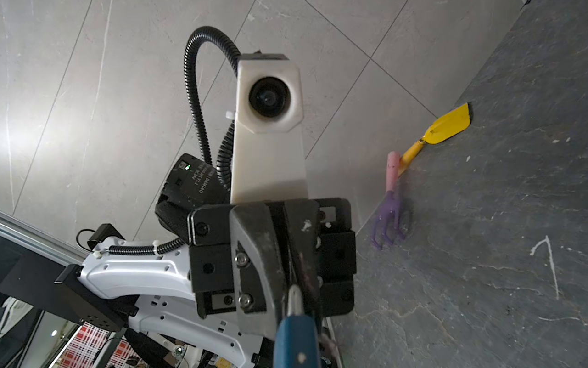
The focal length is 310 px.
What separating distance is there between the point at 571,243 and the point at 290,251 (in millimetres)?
324

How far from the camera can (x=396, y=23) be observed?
0.669 metres

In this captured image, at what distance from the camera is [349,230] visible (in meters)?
0.190

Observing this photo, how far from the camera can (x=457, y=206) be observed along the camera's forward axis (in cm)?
47.0

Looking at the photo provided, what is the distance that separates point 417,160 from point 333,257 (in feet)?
1.698

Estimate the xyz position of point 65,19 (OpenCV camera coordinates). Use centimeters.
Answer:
(-43.4, -29.1, 62.3)

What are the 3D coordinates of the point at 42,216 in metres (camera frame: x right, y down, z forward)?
(-0.579, 0.072, 0.718)

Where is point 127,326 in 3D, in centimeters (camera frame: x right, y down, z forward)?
(-22.5, 18.3, 40.7)

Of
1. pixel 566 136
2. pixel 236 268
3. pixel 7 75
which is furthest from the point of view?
pixel 7 75

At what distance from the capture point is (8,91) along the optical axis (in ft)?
2.127

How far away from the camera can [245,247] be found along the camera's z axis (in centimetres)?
15.1

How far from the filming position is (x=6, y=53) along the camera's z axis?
63.0 centimetres

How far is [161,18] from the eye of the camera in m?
0.636

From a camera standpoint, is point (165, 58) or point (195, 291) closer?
point (195, 291)

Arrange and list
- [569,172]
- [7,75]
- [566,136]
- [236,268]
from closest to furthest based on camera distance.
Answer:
[236,268] → [569,172] → [566,136] → [7,75]

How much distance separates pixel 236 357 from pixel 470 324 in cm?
32.1

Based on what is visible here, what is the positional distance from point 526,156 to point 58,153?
2.843 feet

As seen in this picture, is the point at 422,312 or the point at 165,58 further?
the point at 165,58

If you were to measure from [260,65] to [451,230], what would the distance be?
405 millimetres

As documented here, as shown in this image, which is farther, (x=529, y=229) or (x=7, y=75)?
(x=7, y=75)

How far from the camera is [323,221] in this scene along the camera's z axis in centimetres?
18.9

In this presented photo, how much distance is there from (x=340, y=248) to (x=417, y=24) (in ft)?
2.108

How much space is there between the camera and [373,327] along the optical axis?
484 mm
